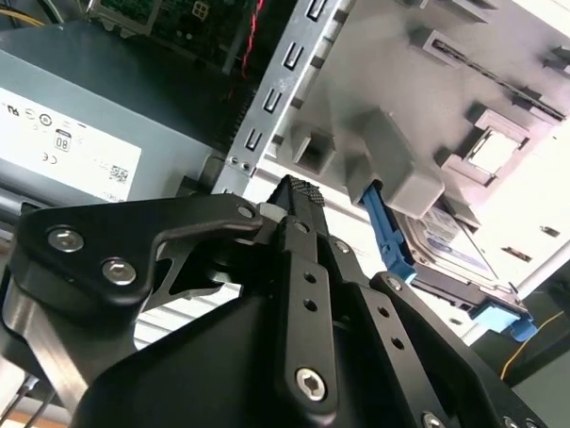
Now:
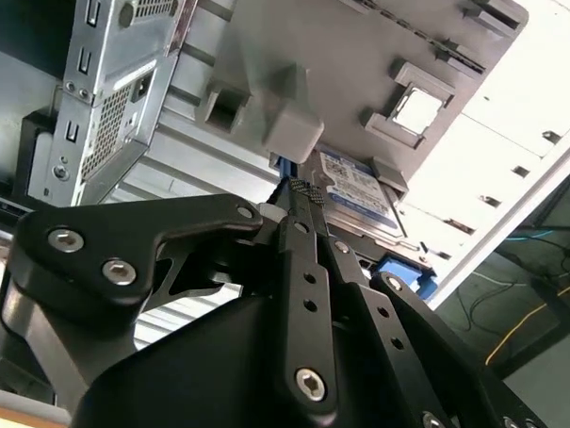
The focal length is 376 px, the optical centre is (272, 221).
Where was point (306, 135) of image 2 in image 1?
[429, 195]
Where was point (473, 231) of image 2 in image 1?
[530, 259]
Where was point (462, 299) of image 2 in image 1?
hidden
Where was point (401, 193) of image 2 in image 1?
[475, 229]
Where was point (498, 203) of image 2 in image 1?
[557, 233]
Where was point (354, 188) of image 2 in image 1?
[441, 229]
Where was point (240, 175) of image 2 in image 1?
hidden
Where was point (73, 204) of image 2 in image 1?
hidden
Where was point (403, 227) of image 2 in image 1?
[492, 268]
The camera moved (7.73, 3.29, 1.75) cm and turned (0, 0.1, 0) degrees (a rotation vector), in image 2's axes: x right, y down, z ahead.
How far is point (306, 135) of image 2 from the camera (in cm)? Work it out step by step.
Match in image 1: (429, 195)
Lens distortion: small
Corrected for the turn = (429, 195) rotated by (0, -0.1, 0) degrees = (428, 195)
Shift in x = 428 - 306 = 122 px
Pixels from centre = 428 - 272 = 156 px
Depth = (focal length · move right - pixels from centre · move ahead) / shift = (376 · 7.73 - 156 · 1.75) / 122 = (2906.48 - 273) / 122 = 2633.48 / 122 = 21.6 cm
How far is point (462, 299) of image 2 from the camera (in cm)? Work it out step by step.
Match in image 1: hidden, so can't triangulate
Estimated depth ≈ 155.8 cm
